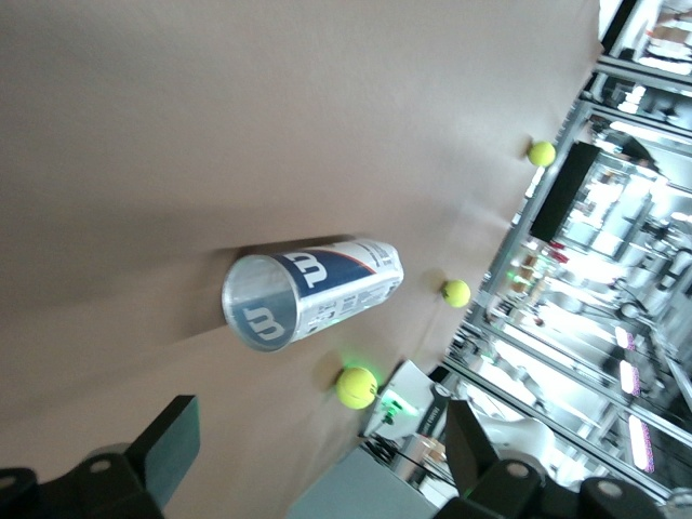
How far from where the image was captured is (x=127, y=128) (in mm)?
208

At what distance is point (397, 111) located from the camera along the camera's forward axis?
17.03 inches

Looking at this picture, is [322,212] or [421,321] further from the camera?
[421,321]

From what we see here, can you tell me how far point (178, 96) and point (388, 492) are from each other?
104.8 centimetres

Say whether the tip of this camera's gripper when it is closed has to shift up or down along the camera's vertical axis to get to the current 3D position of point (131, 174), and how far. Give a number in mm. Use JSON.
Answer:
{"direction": "up", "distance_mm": 110}

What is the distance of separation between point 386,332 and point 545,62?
634mm

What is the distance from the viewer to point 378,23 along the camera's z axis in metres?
0.337

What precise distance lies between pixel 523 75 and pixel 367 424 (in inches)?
32.56

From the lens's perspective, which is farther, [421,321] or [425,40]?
[421,321]

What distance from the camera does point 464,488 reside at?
12.4 centimetres

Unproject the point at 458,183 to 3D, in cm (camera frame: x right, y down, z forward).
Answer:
(19.3, -14.2, 73.6)

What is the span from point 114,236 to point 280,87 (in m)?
0.143

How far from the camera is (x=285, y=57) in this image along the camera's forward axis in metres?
0.273

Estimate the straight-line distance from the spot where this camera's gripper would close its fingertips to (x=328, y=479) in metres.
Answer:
0.902

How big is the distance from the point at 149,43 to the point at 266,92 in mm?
86

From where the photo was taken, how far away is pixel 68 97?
18.1 cm

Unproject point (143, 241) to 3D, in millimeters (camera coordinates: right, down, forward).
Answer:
(-122, -13, 247)

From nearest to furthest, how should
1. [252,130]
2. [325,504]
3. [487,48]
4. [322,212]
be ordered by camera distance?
1. [252,130]
2. [322,212]
3. [487,48]
4. [325,504]

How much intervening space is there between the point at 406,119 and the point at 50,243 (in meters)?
0.360

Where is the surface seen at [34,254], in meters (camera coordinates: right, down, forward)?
(-0.151, -0.005, 0.199)

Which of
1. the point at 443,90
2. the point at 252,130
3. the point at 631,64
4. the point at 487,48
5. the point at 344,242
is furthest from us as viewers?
the point at 631,64

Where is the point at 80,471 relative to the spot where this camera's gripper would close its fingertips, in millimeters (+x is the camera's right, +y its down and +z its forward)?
(-57, -10, -60)

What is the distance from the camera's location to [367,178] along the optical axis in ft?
1.465

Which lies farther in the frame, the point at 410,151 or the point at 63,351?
the point at 410,151

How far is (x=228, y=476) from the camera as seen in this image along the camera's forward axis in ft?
1.639

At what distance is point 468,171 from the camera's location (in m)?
0.755

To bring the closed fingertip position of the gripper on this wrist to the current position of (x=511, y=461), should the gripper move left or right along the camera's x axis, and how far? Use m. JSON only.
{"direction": "right", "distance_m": 0.053}
